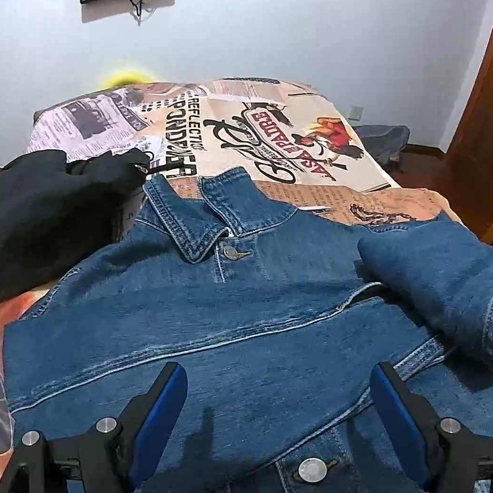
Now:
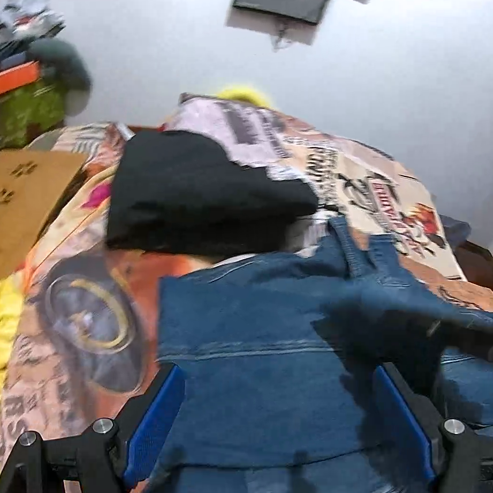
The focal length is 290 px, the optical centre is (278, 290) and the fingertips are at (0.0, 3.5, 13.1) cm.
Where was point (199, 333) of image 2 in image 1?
[28, 378]
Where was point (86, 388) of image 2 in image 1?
out of view
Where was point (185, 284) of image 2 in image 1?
[19, 326]
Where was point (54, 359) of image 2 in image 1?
out of view
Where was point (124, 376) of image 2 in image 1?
out of view
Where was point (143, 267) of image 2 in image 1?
out of view
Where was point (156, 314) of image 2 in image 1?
[2, 369]
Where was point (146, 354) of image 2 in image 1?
[7, 411]
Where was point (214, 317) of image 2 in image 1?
[43, 353]
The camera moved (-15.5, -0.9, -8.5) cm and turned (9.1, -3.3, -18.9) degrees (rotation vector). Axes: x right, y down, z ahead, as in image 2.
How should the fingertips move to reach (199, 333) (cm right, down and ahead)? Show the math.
In image 1: (28, 378)
Lens distortion: too large to triangulate
Estimated depth ≈ 26.8 cm
Right of the camera ≈ -7.5 cm
Down from the camera ≈ 4.0 cm
Offset = (right, down, depth) - fingertips = (-7.5, 4.0, 26.8) - (0.0, 3.5, 13.1) = (-7.5, 0.5, 13.7) cm
Between the fingers? no
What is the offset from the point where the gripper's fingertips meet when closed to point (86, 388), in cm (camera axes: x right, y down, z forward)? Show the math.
In image 1: out of view, so can't triangulate
Estimated depth ≈ 20.9 cm
Right of the camera ≈ -17.3 cm
Down from the camera ≈ 8.8 cm
Offset = (right, down, depth) - fingertips = (-17.3, 8.8, 20.9) - (0.0, 3.5, 13.1) = (-17.3, 5.3, 7.8) cm
Between the fingers? no
